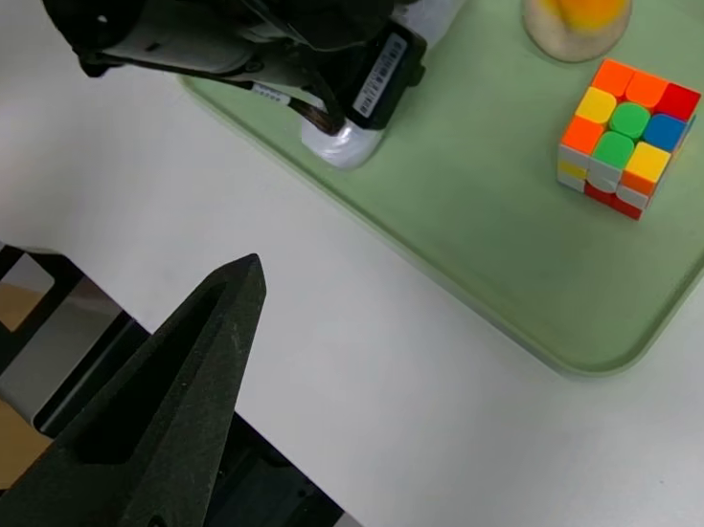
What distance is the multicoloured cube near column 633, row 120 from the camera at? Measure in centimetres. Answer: About 32.3 centimetres
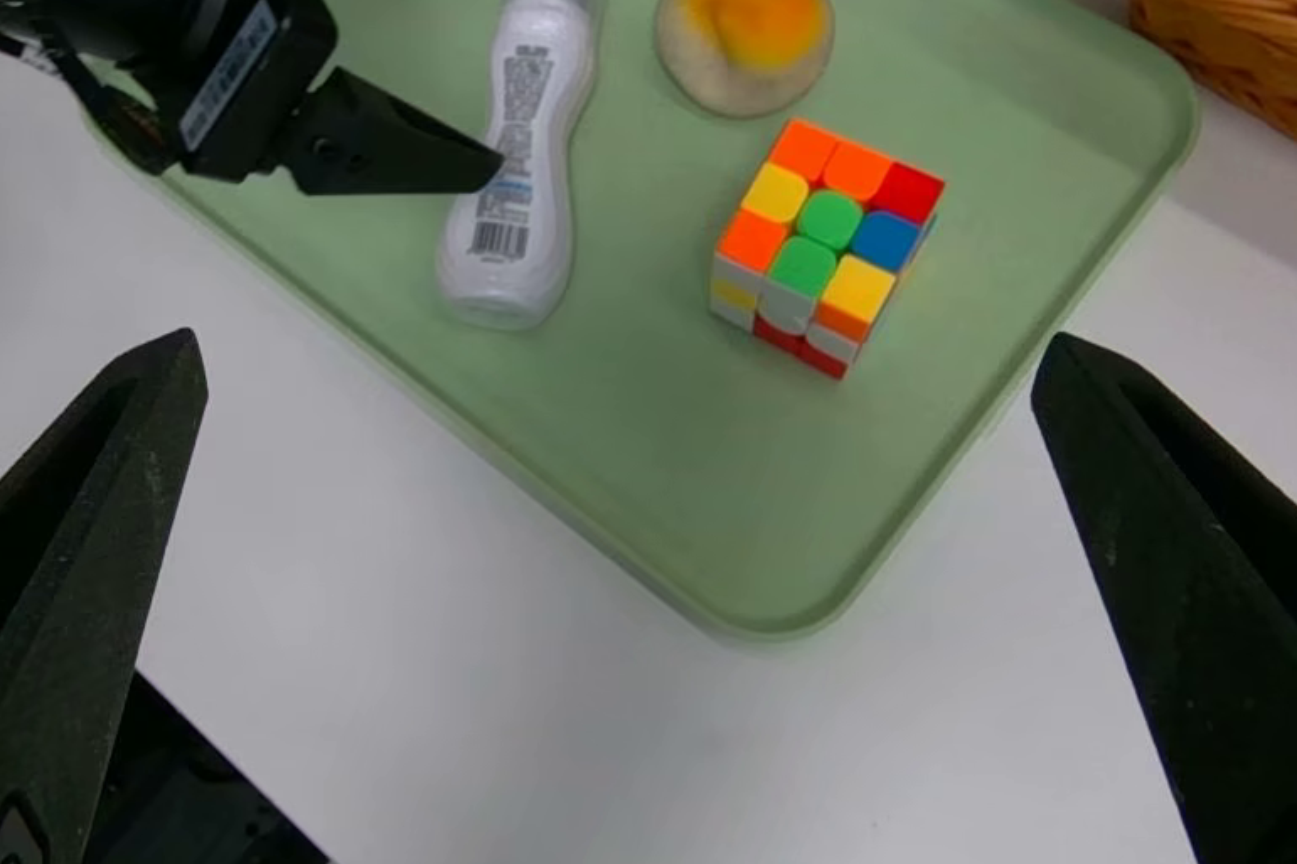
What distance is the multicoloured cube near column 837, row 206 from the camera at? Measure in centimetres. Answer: About 35.0 centimetres
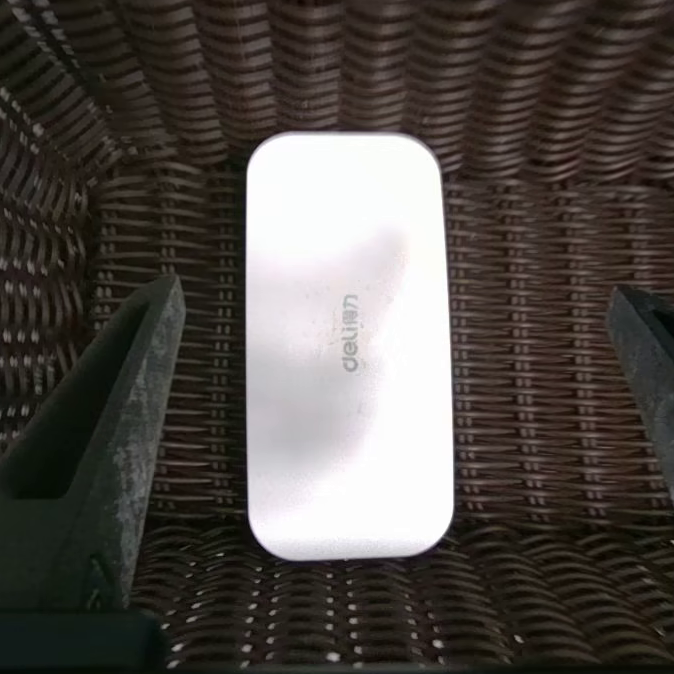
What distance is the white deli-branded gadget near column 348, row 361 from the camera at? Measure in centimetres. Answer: About 19.5 centimetres
